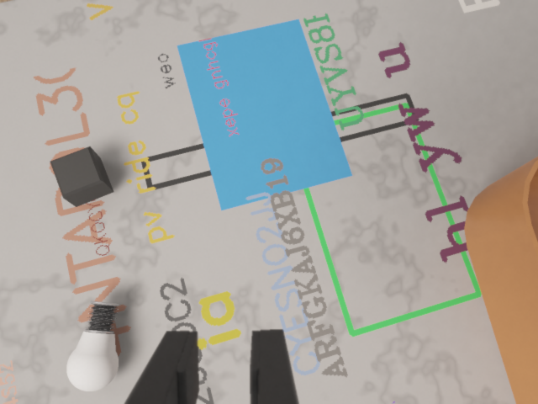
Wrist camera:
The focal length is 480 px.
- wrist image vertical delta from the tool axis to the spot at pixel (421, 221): 0.5 cm up
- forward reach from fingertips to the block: 12.4 cm
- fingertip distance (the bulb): 12.1 cm
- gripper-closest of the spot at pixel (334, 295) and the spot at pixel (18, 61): the spot at pixel (334, 295)
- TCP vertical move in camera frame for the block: up
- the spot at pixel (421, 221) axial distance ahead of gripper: 14.0 cm
